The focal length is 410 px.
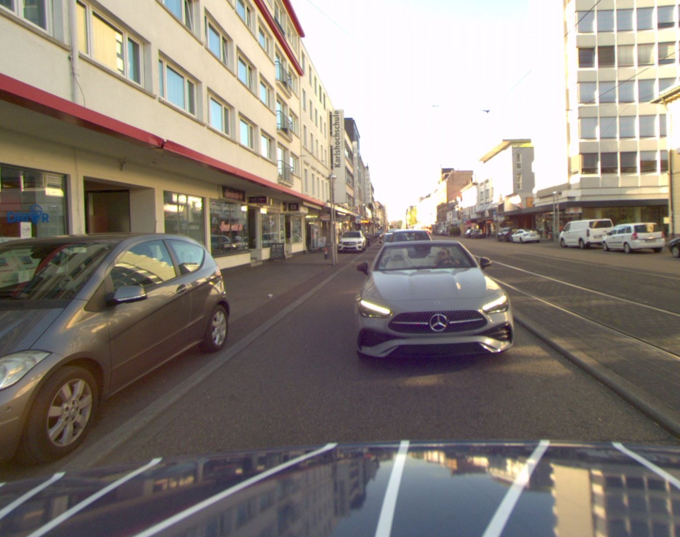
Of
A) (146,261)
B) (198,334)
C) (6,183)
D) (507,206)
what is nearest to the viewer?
(146,261)

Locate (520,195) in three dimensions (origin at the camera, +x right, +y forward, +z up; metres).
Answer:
(25.34, 53.37, 10.07)

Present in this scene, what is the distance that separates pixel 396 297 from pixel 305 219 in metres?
25.8

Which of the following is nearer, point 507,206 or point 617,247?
point 617,247

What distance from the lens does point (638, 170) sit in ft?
108

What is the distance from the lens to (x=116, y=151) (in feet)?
29.3

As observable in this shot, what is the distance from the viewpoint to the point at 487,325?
438 centimetres

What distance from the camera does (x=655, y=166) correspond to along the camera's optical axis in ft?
106

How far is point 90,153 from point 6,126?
2.17m

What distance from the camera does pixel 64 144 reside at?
8.18 meters

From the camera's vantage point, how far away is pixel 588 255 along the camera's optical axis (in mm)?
20348

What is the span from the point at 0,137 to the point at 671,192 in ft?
94.6

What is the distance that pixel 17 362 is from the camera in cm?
319

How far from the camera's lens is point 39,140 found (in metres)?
7.89

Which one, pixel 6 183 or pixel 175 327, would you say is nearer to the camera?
pixel 175 327

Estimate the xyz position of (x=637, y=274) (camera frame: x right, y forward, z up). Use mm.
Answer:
(9217, 11485, -221)

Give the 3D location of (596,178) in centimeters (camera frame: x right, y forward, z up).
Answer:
(2310, 3327, 803)

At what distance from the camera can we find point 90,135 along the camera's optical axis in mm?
7405

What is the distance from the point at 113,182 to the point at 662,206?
4759cm

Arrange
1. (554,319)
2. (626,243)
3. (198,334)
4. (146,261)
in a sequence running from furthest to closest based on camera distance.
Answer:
1. (626,243)
2. (554,319)
3. (198,334)
4. (146,261)

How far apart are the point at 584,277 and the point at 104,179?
12772 mm

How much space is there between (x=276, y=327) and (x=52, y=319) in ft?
14.6
